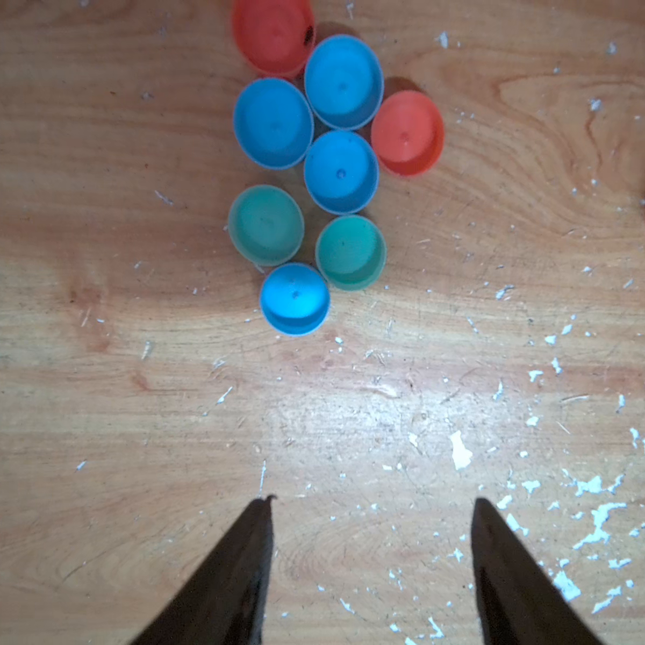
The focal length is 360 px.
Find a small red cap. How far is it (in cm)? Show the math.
Location: (406, 124)
Edges: (371, 133), (444, 133)
Size in the image = 444 - 371 = 73 px
Physical size: about 2.7 cm
Distance = focal length * physical size / size in the image = 360 * 2.7 / 73 = 13.3 cm
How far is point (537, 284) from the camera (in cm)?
15.7
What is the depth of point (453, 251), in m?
0.149
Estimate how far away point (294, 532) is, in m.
0.173
